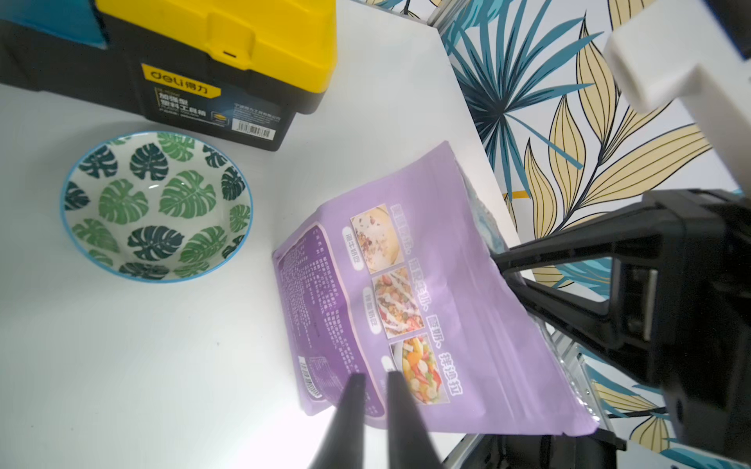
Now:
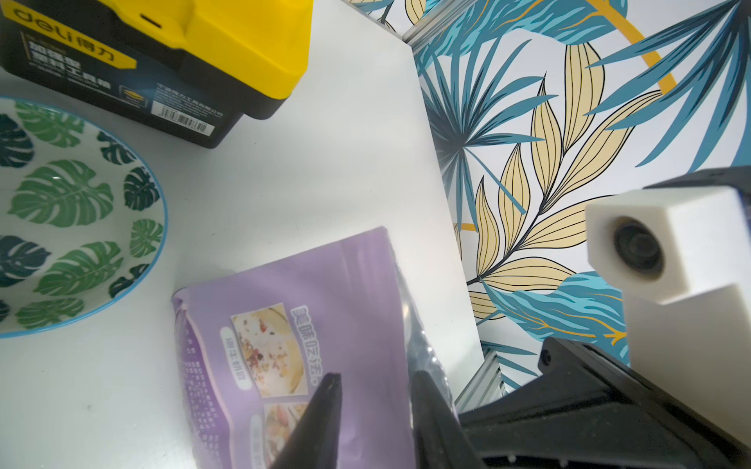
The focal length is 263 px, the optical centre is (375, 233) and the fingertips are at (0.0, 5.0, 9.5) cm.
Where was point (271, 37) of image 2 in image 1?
[307, 42]
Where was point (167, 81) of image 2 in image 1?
[241, 99]
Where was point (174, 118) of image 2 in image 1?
[247, 129]
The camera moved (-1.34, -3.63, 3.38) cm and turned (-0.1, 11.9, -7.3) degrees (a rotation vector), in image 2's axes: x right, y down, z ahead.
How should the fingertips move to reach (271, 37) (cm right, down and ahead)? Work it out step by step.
Same point in image 1: (307, 42)
Lens distortion: small, but non-square pixels can throw off triangulation
Depth ≈ 15.0 cm
Right of the camera ≈ -5.9 cm
Down from the camera ≈ -10.5 cm
From the fingertips = (right, down, depth) - fingertips = (-5.9, -10.5, 15.0) - (0.0, 5.0, 9.5) = (-5.9, -15.5, 5.5) cm
Between the fingers? no
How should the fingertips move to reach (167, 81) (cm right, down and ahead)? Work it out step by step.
Same point in image 1: (241, 99)
Lens distortion: small, but non-square pixels can throw off triangulation
Depth ≈ 18.1 cm
Right of the camera ≈ -14.4 cm
Down from the camera ≈ -9.9 cm
From the fingertips = (right, down, depth) - fingertips = (-14.4, -9.9, 18.1) - (0.0, 5.0, 9.5) = (-14.4, -14.9, 8.6) cm
Between the fingers? no
